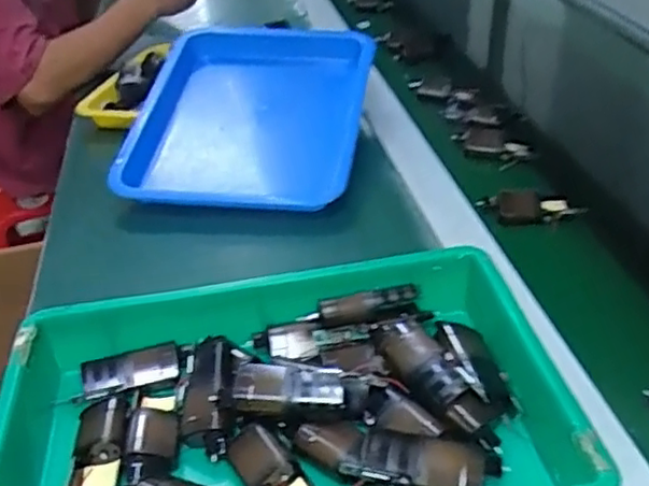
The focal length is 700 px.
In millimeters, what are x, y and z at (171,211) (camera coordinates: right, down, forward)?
(-170, -35, 780)

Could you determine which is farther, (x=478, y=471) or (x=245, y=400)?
(x=245, y=400)

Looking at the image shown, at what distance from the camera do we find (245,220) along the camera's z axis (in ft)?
2.484

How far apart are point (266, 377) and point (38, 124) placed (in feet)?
3.020

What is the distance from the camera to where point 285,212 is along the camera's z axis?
762mm

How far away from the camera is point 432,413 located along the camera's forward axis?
47.9 cm

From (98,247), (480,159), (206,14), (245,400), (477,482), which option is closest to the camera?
(477,482)

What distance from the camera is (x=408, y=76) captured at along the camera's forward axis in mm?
1091

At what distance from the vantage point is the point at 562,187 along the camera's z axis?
0.760 meters

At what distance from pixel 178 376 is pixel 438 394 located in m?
0.203

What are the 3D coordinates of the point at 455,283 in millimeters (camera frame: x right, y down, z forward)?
(107, 33, 578)

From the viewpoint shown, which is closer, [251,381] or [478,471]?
[478,471]

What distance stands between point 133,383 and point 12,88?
0.817m

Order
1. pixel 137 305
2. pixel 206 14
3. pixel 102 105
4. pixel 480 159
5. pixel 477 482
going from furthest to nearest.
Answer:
pixel 206 14 > pixel 102 105 > pixel 480 159 > pixel 137 305 > pixel 477 482

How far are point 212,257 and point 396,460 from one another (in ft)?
1.233

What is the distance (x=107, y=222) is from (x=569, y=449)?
56.6cm

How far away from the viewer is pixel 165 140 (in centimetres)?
90.9

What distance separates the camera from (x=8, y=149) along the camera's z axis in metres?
1.314

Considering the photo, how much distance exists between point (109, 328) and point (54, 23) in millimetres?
1149

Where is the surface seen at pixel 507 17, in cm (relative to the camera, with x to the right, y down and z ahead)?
(42.9, -52.7, 170.8)

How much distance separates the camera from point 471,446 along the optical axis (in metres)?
0.446

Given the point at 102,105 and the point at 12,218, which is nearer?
the point at 102,105

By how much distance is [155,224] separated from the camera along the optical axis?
0.769m
